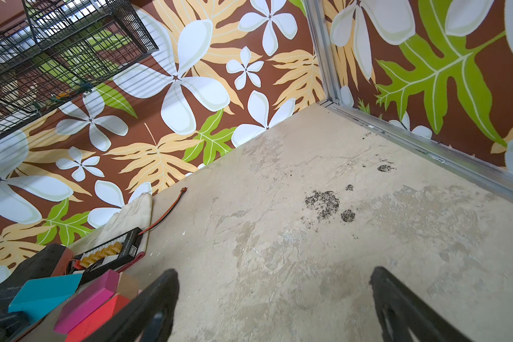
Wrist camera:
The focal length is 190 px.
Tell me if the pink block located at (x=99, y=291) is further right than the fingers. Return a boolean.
False

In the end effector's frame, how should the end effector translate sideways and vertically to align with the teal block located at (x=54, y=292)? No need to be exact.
It's 22cm left and 10cm down.

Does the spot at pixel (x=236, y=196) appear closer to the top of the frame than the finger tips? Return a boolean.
True.

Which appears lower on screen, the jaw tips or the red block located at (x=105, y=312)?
In the picture, the red block located at (x=105, y=312) appears lower than the jaw tips.

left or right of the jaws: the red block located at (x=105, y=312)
Easy: left.

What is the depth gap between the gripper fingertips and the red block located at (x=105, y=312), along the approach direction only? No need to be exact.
That'd be 6cm.

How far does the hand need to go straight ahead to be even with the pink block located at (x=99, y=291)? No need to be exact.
8cm or so.

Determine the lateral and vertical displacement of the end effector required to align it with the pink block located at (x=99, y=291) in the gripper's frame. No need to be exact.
You'd move 20cm left and 13cm down.

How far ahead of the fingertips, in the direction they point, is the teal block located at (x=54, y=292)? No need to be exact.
Estimated 6cm.

